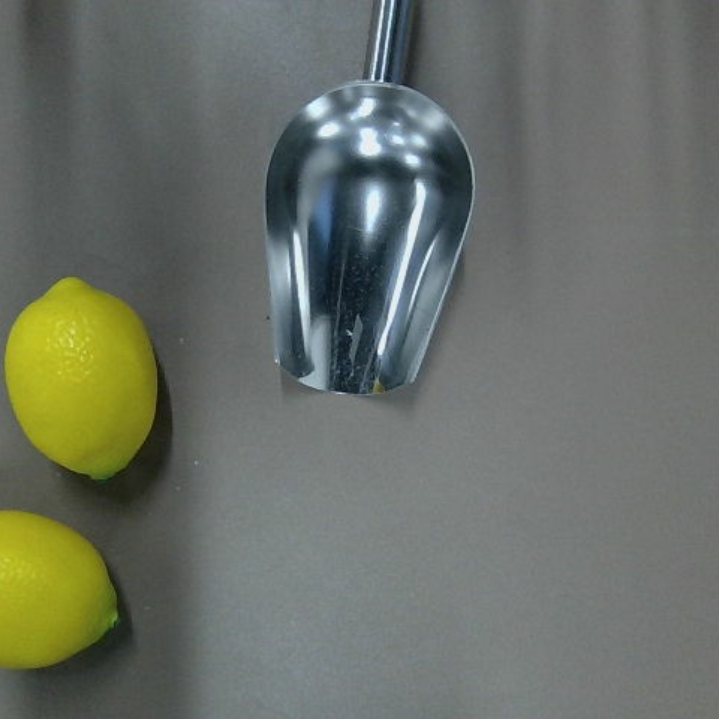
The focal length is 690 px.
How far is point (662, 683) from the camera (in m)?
0.374
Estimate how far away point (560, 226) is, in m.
0.364
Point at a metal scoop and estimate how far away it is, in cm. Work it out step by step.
Position in the image: (369, 171)
Edge pixels: (369, 38), (369, 393)
Size in the image = 393 - 38 = 355 px
True size ≈ 17.0 cm
Depth = focal length · true size / size in the image = 690 · 17.0 / 355 = 33.0 cm
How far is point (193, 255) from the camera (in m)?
0.361
